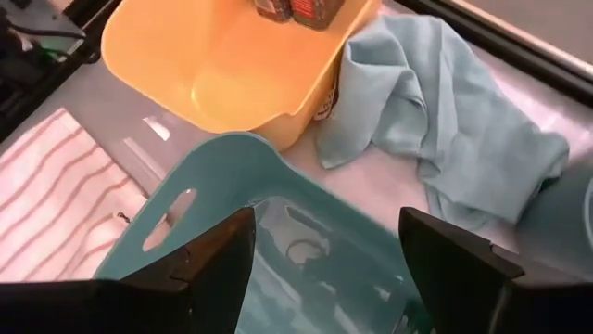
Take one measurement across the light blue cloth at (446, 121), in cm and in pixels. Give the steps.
Physical span ≈ 20.6 cm
Edge pixels: (340, 75), (560, 171)
Span in the image = √((560 - 340)² + (171 - 75)²) = 240 px
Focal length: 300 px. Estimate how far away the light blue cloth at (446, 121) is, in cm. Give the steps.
Distance from the camera = focal length · physical span / span in the image = 300 · 20.6 / 240 = 25.8 cm
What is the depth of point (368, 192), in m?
0.311
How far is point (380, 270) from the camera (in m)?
0.285
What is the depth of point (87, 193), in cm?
34.2
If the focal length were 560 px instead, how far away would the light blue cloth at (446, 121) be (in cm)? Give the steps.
Distance from the camera = focal length · physical span / span in the image = 560 · 20.6 / 240 = 48.1 cm
